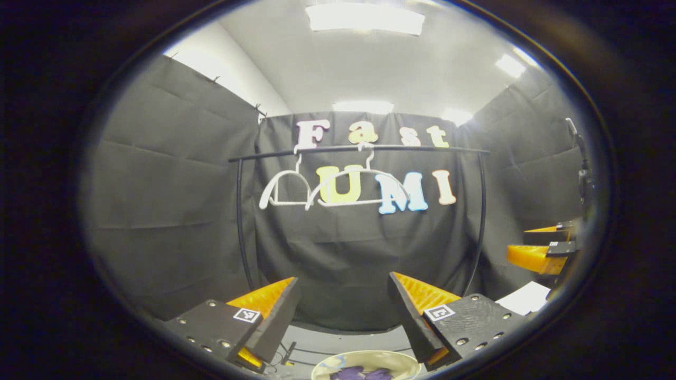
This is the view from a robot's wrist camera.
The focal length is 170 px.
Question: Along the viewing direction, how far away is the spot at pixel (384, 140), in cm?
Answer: 117.9 cm

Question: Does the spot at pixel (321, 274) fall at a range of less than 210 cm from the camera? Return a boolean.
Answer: True

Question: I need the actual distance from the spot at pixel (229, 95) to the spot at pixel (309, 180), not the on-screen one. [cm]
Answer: 105.1 cm

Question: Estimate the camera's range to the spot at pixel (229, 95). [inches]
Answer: 36.1 in

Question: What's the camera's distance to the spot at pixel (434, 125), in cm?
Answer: 117.8 cm

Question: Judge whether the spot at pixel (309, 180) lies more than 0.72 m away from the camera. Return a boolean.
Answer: True

